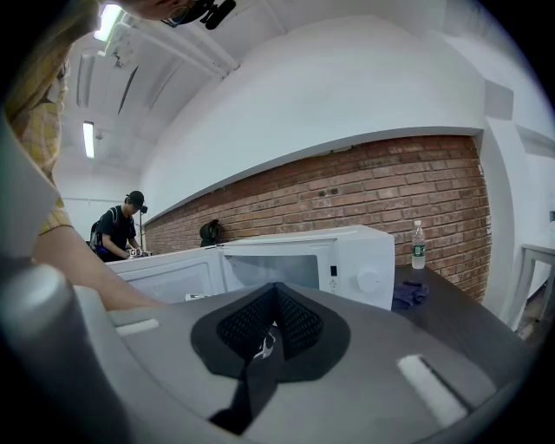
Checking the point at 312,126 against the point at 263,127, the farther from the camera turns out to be the point at 263,127.
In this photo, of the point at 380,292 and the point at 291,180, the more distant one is the point at 291,180.
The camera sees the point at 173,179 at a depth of 1339 millimeters.
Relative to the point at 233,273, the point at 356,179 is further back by 229 millimeters.
